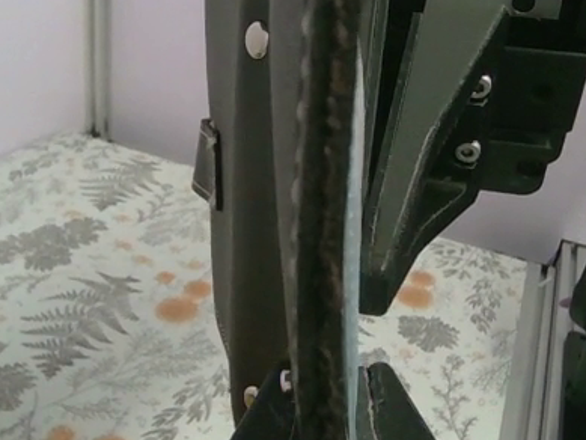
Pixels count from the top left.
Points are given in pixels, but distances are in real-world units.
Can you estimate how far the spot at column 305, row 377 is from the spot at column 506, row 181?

The distance is about 14.3cm.

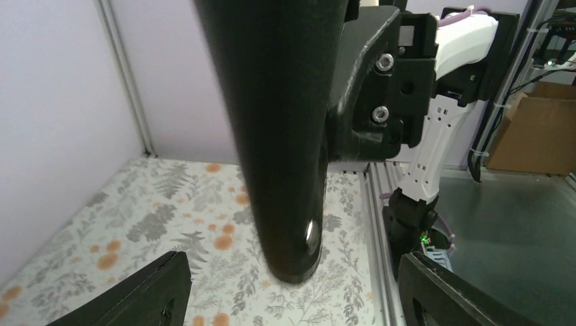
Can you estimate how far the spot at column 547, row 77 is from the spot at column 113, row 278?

The distance is about 108.3cm.

